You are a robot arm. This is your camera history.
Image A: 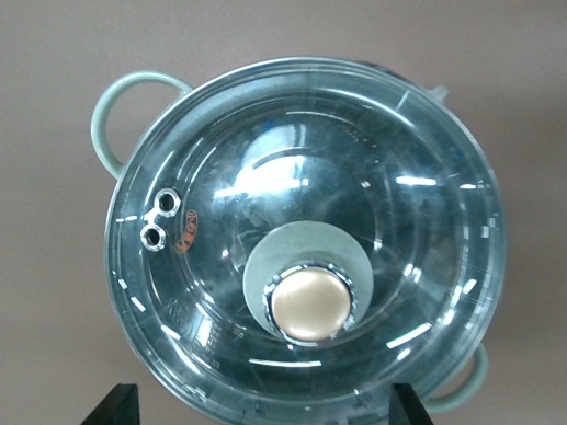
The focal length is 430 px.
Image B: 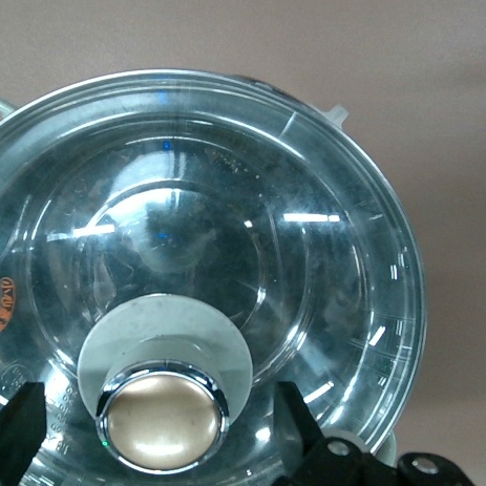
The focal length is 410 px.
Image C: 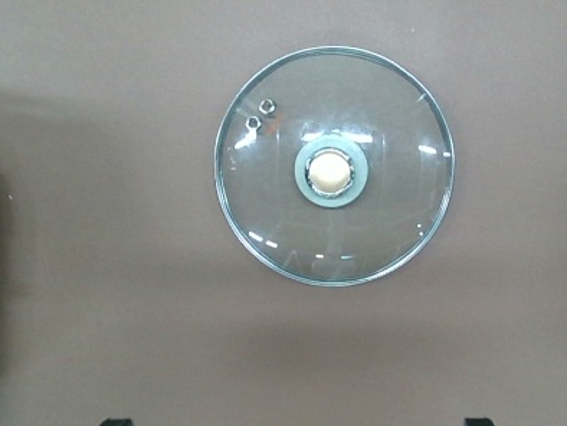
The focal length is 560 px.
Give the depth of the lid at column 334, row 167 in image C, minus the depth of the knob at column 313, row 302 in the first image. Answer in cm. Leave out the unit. 30.7
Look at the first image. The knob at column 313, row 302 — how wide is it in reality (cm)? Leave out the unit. 4.0
